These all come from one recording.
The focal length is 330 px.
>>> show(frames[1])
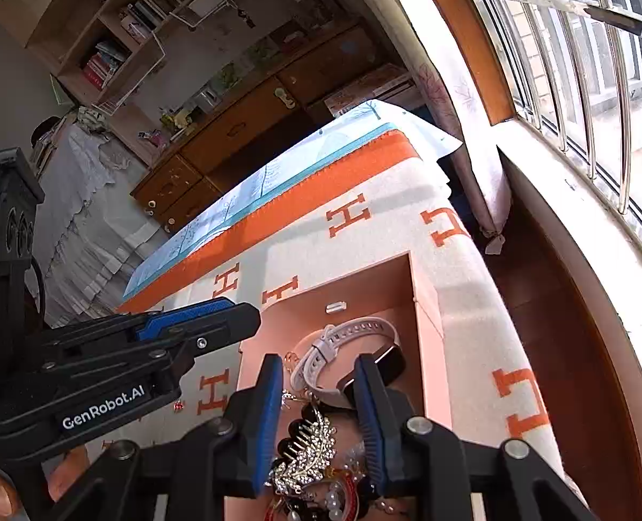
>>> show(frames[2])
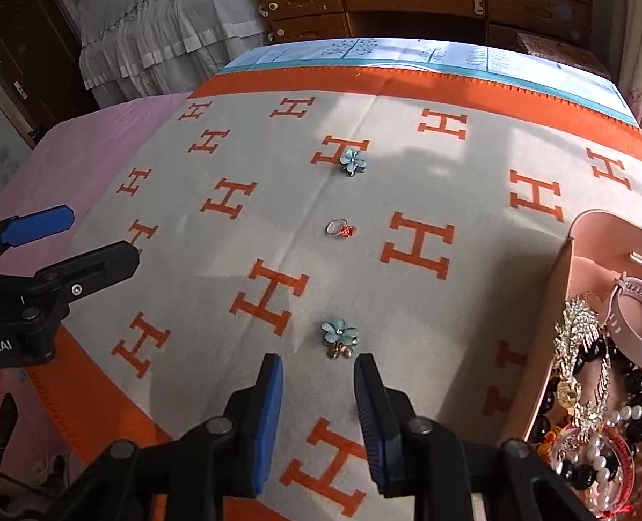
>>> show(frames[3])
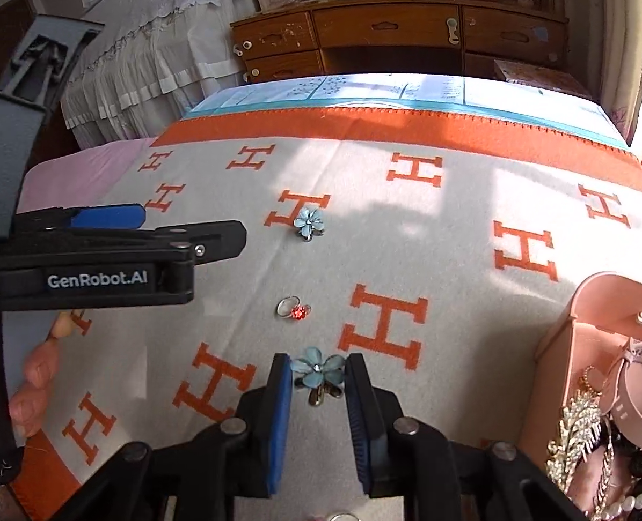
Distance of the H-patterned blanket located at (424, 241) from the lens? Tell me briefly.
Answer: Maybe 21.3 centimeters.
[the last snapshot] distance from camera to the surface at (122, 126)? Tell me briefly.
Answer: 145.2 centimeters, roughly.
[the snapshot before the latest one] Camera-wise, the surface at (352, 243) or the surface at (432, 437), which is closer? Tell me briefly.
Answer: Closer: the surface at (432, 437)
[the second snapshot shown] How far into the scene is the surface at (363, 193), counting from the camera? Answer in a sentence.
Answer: It's roughly 25.2 centimeters from the lens.
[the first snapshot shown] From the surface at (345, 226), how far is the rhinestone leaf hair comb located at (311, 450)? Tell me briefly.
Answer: roughly 20.9 centimeters
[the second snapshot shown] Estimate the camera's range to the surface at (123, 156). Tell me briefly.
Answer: Depth: 69.0 centimeters.
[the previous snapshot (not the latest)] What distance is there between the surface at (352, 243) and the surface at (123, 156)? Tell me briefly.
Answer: About 74.0 centimeters apart.
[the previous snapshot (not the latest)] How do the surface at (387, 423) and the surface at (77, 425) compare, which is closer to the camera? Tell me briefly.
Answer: the surface at (387, 423)
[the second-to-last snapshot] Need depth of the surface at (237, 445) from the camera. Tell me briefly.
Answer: Somewhere near 7.2 centimeters.
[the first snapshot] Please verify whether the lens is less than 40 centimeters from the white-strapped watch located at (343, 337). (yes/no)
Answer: yes
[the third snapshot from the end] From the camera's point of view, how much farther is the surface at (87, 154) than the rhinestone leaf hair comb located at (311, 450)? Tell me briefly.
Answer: 105.2 centimeters behind.
